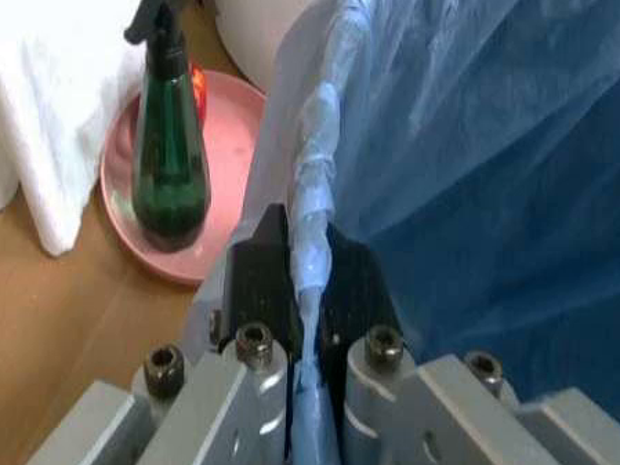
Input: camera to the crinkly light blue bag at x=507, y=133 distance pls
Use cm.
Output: 21.4 centimetres
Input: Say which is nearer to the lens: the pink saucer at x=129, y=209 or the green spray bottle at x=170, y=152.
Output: the green spray bottle
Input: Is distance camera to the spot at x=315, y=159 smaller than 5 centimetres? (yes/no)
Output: no
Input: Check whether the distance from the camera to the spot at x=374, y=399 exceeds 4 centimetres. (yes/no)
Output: yes
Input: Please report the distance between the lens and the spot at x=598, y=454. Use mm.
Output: 71 millimetres
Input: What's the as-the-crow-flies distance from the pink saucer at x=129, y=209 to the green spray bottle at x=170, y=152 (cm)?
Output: 9.8 centimetres
